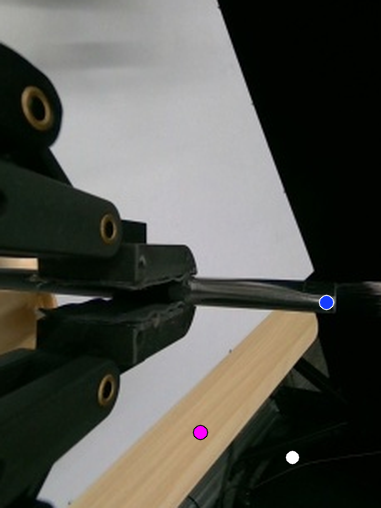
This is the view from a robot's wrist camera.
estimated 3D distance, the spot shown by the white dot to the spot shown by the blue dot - 1.378 meters.
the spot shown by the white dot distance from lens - 1.243 meters.
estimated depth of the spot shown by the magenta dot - 0.382 meters.
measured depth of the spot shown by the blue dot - 0.091 meters.
